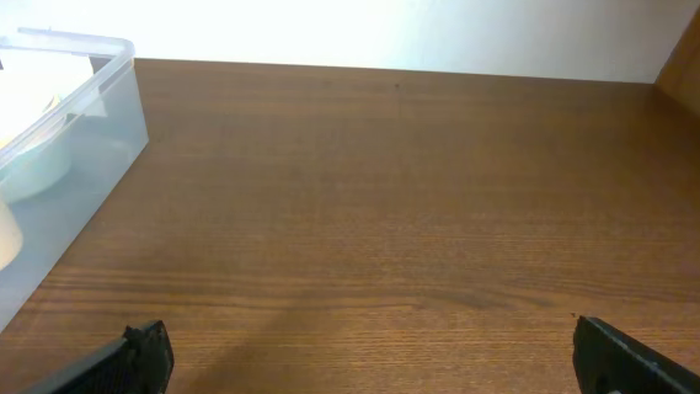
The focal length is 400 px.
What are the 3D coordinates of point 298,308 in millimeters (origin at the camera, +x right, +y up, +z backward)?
(-35, -76, -275)

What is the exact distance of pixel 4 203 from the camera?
24.0 cm

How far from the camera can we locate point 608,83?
24.83 inches

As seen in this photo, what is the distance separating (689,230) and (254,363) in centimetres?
40.3

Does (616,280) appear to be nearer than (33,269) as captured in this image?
No

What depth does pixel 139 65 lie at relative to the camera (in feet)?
1.82

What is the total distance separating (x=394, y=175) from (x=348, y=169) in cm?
4.6

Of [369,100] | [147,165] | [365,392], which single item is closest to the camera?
[365,392]

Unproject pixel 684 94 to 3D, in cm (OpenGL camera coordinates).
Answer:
(51.3, 15.7, -58.7)

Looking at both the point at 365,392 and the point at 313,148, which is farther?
the point at 313,148

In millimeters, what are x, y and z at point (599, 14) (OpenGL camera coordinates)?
(363, 265, -560)

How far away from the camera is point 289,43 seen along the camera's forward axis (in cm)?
57.1

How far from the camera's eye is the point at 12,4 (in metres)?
0.52

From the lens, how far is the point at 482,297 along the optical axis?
0.956ft

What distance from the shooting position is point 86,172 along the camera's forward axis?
31.8 centimetres

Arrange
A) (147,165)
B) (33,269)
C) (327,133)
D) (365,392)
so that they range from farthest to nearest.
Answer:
(327,133) > (147,165) > (33,269) > (365,392)

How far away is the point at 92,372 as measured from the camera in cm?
7.3

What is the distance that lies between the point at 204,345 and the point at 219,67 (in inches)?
17.04

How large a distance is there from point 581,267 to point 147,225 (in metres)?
0.35

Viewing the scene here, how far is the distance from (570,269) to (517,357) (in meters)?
0.10

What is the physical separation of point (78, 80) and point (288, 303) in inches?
11.65

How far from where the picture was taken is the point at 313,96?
520mm

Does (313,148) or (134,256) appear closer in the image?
(134,256)
